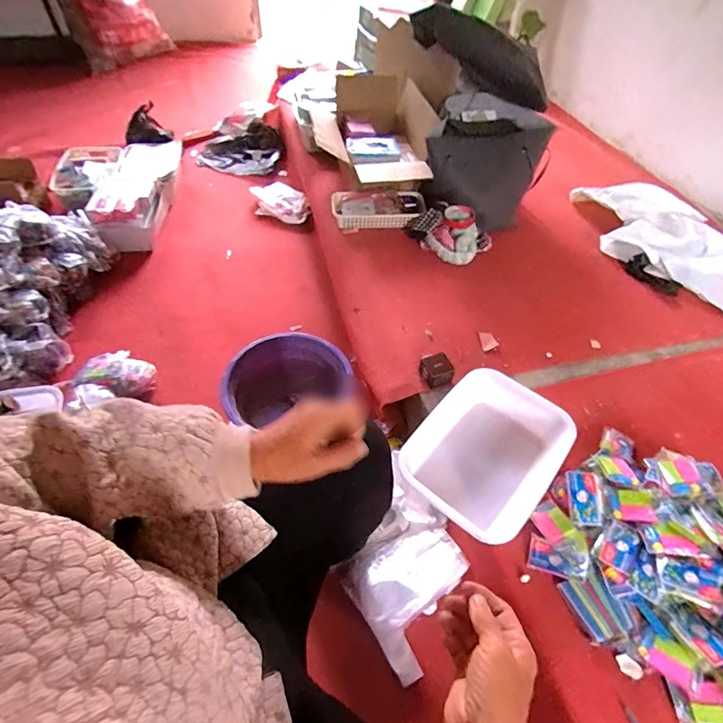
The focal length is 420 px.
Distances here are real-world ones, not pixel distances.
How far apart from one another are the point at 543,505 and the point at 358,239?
0.84 metres

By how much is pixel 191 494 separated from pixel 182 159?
1702 millimetres

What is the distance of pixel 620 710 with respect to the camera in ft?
1.80

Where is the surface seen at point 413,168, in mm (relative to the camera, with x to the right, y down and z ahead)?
(146, -541, 1182)

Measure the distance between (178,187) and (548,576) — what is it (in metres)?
1.64

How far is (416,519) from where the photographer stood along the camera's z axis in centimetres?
82.7

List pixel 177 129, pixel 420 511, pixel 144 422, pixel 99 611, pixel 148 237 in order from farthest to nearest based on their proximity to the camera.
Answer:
pixel 177 129 > pixel 148 237 > pixel 420 511 > pixel 144 422 > pixel 99 611

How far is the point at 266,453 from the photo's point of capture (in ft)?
1.21

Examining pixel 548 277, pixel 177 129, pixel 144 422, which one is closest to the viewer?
pixel 144 422

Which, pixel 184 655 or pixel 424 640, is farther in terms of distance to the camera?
pixel 424 640

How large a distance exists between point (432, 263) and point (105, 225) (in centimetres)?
95.8

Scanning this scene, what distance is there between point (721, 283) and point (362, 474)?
3.837ft

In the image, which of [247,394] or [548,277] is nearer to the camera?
[247,394]

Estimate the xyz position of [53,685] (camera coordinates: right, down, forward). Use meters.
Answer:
(-0.141, 0.148, 0.193)

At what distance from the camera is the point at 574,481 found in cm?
70.9

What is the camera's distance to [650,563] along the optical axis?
0.63 m

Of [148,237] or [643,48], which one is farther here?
[643,48]

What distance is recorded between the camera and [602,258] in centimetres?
118.7

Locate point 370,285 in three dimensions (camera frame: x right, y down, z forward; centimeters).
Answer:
(2.5, -19.5, 108.7)

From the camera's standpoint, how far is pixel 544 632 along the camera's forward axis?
0.61 meters

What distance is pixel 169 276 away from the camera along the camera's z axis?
49.94 inches

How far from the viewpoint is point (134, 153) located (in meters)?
1.54

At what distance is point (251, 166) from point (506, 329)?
49.78 inches
